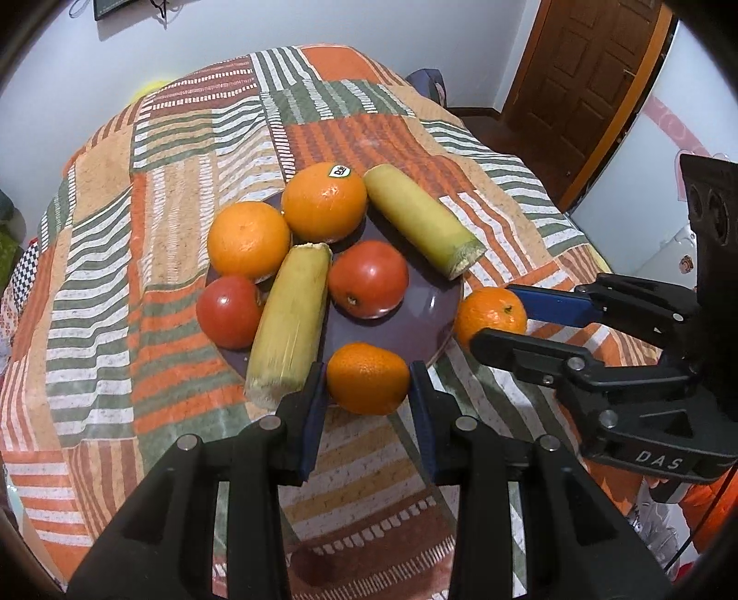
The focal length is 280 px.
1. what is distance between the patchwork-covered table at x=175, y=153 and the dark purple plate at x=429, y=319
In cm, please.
distance from the patchwork-covered table at x=175, y=153 to the dark purple plate at x=429, y=319 is roughly 35.8 centimeters
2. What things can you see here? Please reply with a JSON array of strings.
["plate", "oranges", "tomatoes", "corn cobs in husks", "mandarins", "striped patchwork cloth", "black grippers", "brown door"]
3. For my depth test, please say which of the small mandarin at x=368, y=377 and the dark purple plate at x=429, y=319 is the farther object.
In this photo, of the small mandarin at x=368, y=377 and the dark purple plate at x=429, y=319, the more distant one is the dark purple plate.
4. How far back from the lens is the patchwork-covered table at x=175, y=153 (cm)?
The patchwork-covered table at x=175, y=153 has a depth from the camera of 26.3 centimeters.
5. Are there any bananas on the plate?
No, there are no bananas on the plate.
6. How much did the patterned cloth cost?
Can't tell from the photo.
